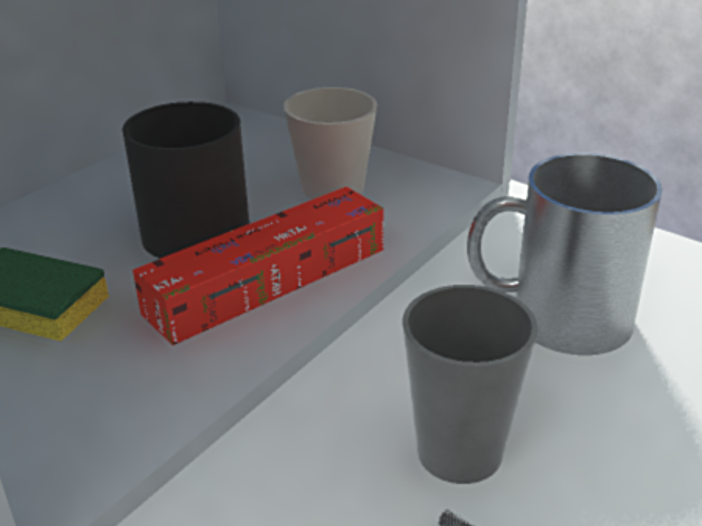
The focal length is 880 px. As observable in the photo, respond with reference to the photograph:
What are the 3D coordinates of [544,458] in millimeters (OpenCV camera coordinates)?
(112, 114, 507)

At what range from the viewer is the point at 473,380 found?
43.8cm

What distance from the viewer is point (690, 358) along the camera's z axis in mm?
580

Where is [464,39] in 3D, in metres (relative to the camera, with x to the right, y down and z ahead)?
(0.092, -0.181, 0.714)

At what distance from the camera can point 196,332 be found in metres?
0.584

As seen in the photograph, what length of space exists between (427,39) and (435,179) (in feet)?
0.388

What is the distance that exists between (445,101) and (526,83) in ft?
4.218

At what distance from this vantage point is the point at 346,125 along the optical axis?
0.687 meters

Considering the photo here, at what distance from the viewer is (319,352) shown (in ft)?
1.942

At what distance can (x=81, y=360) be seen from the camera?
566 mm

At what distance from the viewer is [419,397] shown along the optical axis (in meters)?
0.468

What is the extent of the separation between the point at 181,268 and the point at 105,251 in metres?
0.119

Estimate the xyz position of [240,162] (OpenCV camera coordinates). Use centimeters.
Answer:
(-8.1, -7.4, 65.1)

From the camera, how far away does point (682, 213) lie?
186.4 centimetres

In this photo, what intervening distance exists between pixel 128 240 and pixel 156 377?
171mm

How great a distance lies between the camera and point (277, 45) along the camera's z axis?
839 mm
